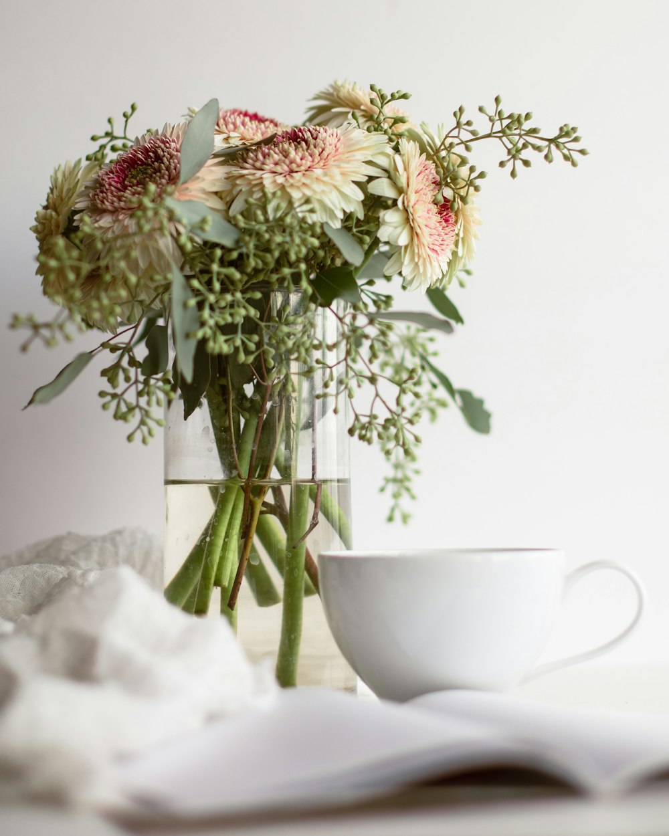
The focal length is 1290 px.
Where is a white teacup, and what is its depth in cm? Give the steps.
Pixel: (451, 616)
Edges: (328, 618), (642, 608)
Span in pixels = sqrt((642 - 328)**2 + (618 - 608)**2) = 314 px
Real span ~ 13.1 cm
Depth = focal length * real span / span in pixels = 1290 * 13.1 / 314 = 53.8 cm
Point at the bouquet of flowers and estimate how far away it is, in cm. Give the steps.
Pixel: (259, 296)
Edges: (167, 592), (355, 87)
Span in pixels = sqrt((355 - 167)**2 + (592 - 87)**2) = 539 px
Real span ~ 24.7 cm
Depth = focal length * real span / span in pixels = 1290 * 24.7 / 539 = 59.1 cm
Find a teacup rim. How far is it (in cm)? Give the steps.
Pixel: (437, 552)
Edges: (318, 554), (562, 549)
Span in pixels = sqrt((562 - 318)**2 + (554 - 549)**2) = 244 px
Real span ~ 10.9 cm
Depth = focal length * real span / span in pixels = 1290 * 10.9 / 244 = 57.6 cm
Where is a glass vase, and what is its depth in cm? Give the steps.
Pixel: (261, 497)
Edges: (265, 290), (278, 681)
Span in pixels = sqrt((278 - 265)**2 + (681 - 290)**2) = 391 px
Real span ~ 18.2 cm
Depth = focal length * real span / span in pixels = 1290 * 18.2 / 391 = 60.0 cm
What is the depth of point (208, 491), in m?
0.60
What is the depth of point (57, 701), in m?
0.42
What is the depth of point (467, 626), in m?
0.53
